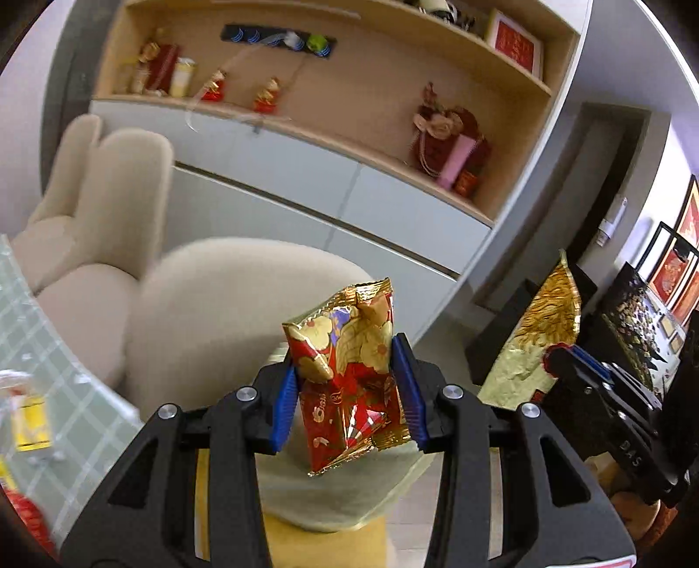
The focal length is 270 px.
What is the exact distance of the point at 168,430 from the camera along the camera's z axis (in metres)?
0.06

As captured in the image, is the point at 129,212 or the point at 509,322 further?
the point at 509,322

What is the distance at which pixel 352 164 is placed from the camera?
66.2 centimetres

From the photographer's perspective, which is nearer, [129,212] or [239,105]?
[129,212]

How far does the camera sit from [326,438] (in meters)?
0.10

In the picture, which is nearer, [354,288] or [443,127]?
[354,288]

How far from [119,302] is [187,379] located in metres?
0.59

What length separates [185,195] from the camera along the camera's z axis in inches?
29.76

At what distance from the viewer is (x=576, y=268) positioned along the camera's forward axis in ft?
3.86

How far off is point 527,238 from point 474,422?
2640 millimetres

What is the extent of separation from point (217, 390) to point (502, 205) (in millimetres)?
806

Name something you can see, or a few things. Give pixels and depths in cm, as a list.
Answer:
- red-and-gold snack packet [349,380]: 11.0 cm

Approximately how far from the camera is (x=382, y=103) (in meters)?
0.80

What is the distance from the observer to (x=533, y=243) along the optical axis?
2091 millimetres

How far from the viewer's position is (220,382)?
1.049ft

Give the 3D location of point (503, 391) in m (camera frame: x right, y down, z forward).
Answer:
(0.104, 0.075, 0.146)

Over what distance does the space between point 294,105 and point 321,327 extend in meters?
0.99

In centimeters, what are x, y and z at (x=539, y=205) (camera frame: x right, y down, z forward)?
(173.2, -65.9, 190.0)
